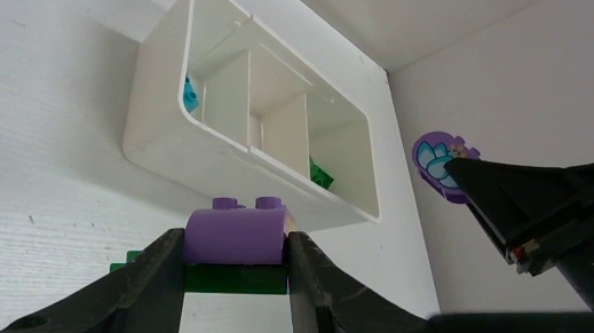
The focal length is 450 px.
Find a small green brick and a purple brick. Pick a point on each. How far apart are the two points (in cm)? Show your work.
Small green brick: at (204, 277), depth ~ 14.4 cm
Purple brick: at (227, 234), depth ~ 14.2 cm
Gap across the image ~ 1.6 cm
Depth gap = 14.4 - 14.2 = 0.2 cm
Straight-line distance = sqrt(gap across the image**2 + depth gap**2) = sqrt(1.6**2 + 0.2**2) = 1.6 cm
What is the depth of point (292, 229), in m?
0.16
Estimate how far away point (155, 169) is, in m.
0.37
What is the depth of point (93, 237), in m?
0.32
